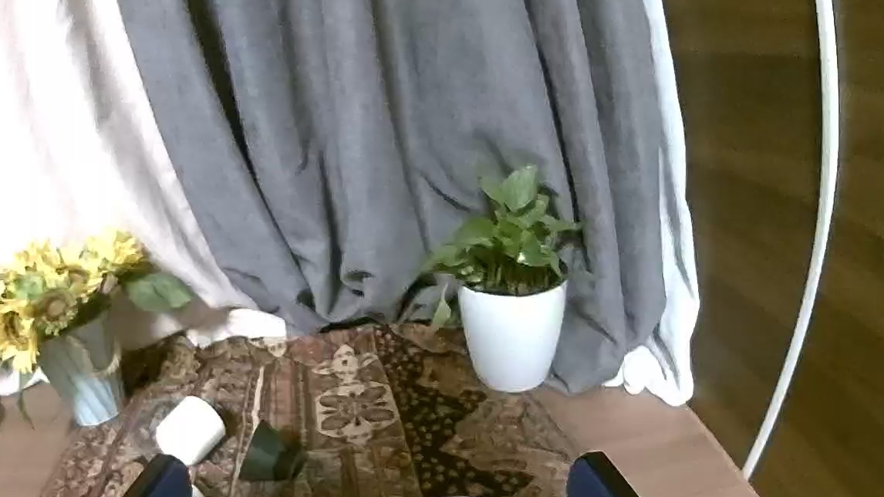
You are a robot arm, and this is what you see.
[request] The white plant pot at pixel (510, 333) is where the sunflower pot at pixel (82, 362) has to end up. Which way does it move, left or right?
[reply] Right.
[request] Is the white plant pot at pixel (510, 333) over 6.7 cm across? Answer yes or no.
[reply] Yes.
